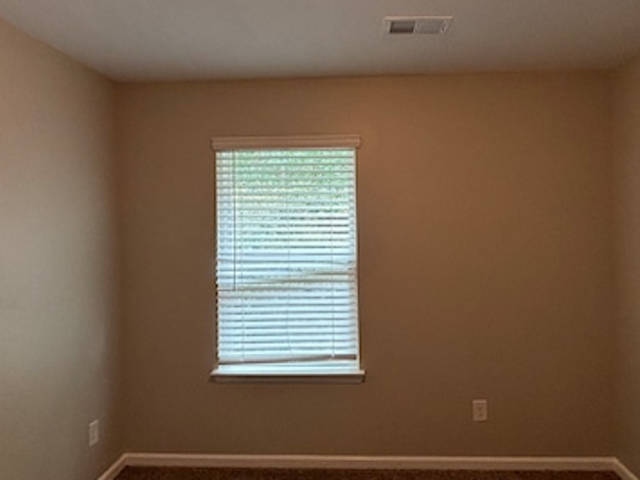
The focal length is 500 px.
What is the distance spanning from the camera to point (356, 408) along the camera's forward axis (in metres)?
3.14

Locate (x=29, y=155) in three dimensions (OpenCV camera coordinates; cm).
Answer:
(-134, -40, 236)

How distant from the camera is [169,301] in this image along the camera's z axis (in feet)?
10.6

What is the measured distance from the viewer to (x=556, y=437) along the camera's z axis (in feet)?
9.96

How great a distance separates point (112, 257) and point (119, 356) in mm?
634

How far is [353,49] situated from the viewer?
2569 mm

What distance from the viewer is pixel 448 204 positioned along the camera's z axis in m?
3.04

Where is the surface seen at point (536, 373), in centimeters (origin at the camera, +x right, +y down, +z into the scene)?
(134, 82, 303)

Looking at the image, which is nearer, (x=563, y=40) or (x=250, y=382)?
(x=563, y=40)

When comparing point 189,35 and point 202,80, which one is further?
point 202,80

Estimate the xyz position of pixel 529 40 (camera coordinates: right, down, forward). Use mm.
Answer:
(1057, -1006, 2429)

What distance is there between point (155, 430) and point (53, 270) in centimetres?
132

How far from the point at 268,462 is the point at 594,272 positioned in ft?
7.69

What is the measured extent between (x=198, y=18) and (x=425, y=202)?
1.65 meters

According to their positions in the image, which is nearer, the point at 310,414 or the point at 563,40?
the point at 563,40

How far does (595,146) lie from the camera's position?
2.95 meters

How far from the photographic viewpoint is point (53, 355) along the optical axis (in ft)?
8.34

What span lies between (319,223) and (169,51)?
128 cm

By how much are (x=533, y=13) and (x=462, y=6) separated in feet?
1.11

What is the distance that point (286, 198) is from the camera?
3135 mm

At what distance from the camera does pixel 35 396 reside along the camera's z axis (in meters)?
2.40
